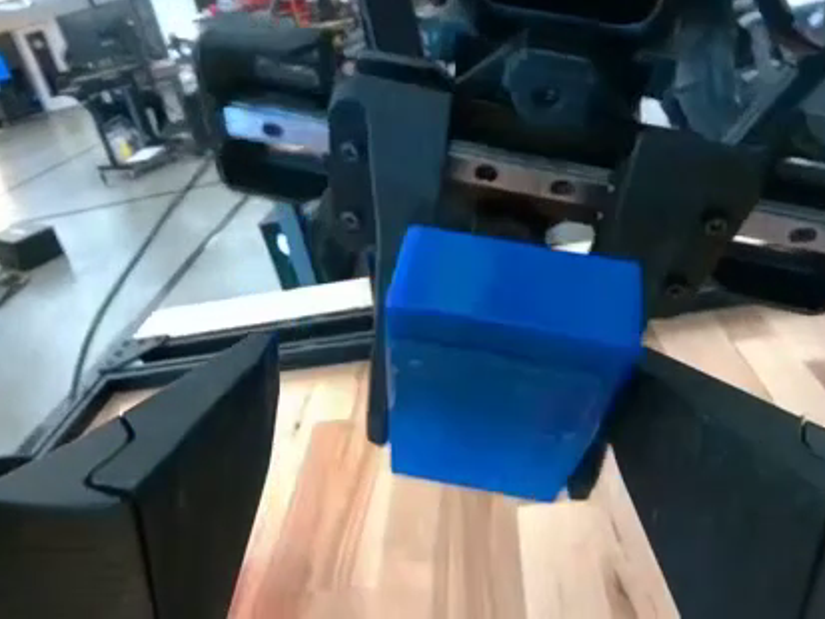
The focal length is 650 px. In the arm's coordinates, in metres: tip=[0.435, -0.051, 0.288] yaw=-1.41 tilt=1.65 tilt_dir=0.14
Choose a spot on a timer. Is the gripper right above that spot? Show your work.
Timer: pixel (514, 358)
Spot straight below the gripper: (451, 447)
Gap right in the picture ≈ 0.010 m
Gap up in the picture ≈ -0.017 m (measured in the arm's xy plane; from this camera angle, the point appears above the landing spot)
Picture right, in the arm's axes = (cos(yaw), sin(yaw)) = (cos(-1.41), sin(-1.41)) = (0.160, -0.987)
Picture up, in the arm's axes = (-sin(yaw), cos(yaw)) = (0.987, 0.160)
Move = gap right * picture right + gap up * picture up = 0.010 * (0.160, -0.987) + (-0.017) * (0.987, 0.160) = (-0.015, -0.013) m
Goal = tip + move = (0.435, -0.051) + (-0.015, -0.013) = (0.420, -0.064) m
Length of the move = sqrt((-0.015)^2 + (-0.013)^2) = 0.01985 m
Lined up (within 0.02 m)? 0.01985 < 0.02, so yes
